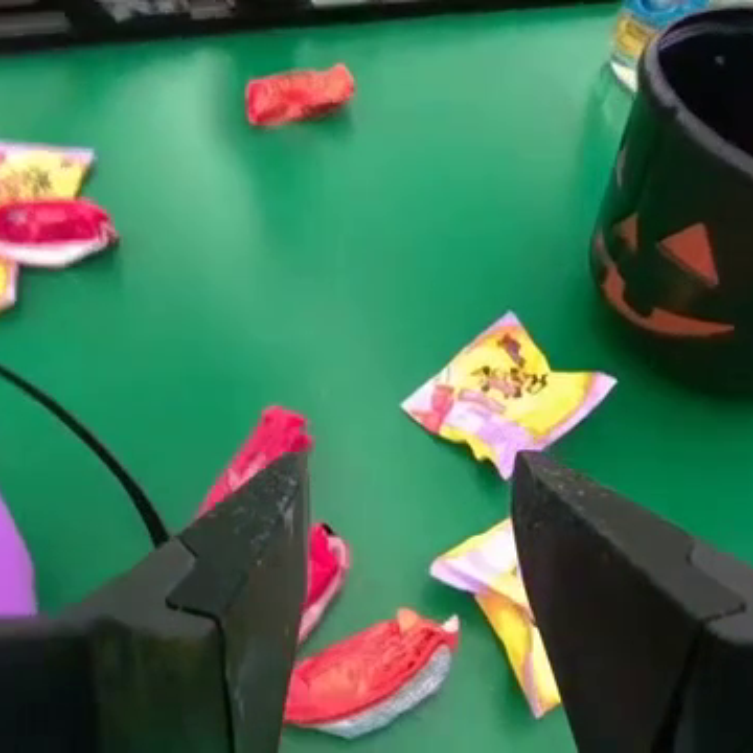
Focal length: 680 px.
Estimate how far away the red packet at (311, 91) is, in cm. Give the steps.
Physical span ~ 7.9 cm
Endpoints: (247, 105), (353, 83)
Apparent span = sqrt((353 - 247)**2 + (105 - 83)**2) = 108 px
Depth = focal length * physical span / apparent span = 680 * 7.9 / 108 = 49.7 cm
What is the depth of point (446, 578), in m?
0.269
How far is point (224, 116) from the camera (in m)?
0.488
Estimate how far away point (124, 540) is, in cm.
29.0
